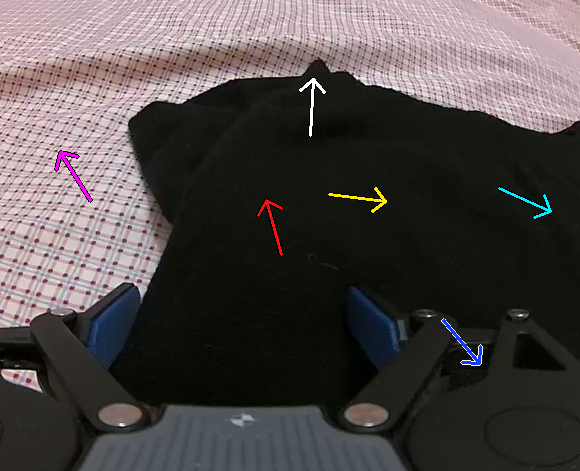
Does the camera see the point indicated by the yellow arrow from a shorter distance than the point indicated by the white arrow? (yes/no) Yes.
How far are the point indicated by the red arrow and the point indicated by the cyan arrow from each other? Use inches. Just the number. 6.7
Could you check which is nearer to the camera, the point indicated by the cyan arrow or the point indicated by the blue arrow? point indicated by the blue arrow
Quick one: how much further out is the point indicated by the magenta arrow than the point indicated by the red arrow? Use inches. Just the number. 1.6
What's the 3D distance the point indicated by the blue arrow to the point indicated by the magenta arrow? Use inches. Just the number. 8.8
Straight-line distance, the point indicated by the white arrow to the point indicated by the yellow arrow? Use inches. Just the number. 4.7
